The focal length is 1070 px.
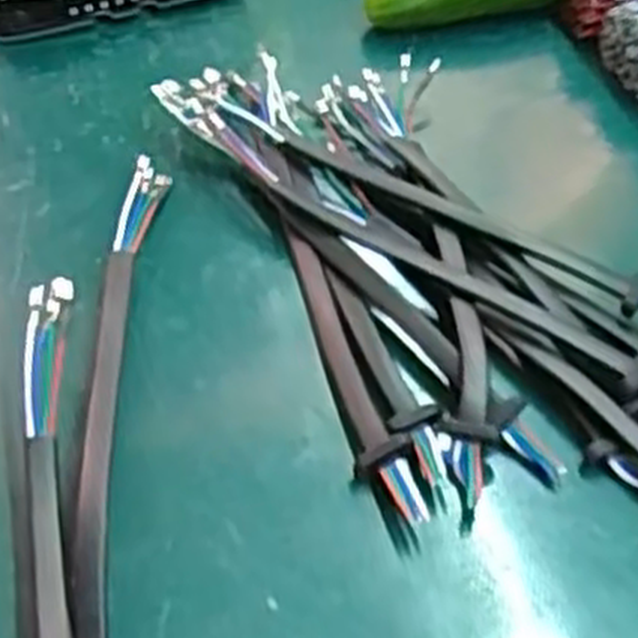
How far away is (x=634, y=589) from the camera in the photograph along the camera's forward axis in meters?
0.329

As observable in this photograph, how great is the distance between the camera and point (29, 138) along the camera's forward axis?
17.50 inches

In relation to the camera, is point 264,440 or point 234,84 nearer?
point 264,440

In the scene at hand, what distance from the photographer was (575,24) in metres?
0.511

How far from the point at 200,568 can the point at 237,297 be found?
10.6cm

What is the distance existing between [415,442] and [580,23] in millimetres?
262

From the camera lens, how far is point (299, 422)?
35.7 centimetres

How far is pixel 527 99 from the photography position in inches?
20.65

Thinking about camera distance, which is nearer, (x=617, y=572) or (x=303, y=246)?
(x=617, y=572)

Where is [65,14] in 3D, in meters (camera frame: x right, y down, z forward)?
(-0.120, -0.144, 0.498)

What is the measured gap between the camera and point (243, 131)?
440 millimetres

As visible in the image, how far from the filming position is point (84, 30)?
1.641ft

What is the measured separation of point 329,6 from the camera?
0.541 metres

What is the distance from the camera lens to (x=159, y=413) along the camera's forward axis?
36.0 cm

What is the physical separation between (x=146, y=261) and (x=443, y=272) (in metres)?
0.110

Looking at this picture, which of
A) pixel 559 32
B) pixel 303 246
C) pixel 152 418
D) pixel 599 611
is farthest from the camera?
pixel 559 32

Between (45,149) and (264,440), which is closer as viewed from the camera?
(264,440)

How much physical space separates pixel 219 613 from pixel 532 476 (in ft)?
0.356

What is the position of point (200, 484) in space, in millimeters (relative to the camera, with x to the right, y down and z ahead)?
(-36, 49, 342)

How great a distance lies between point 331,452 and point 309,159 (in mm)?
132

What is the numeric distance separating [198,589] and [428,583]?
2.62 inches

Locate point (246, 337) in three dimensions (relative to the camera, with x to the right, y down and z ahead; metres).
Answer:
(-0.025, 0.006, 0.383)

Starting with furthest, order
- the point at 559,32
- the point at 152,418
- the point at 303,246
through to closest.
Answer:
the point at 559,32
the point at 303,246
the point at 152,418
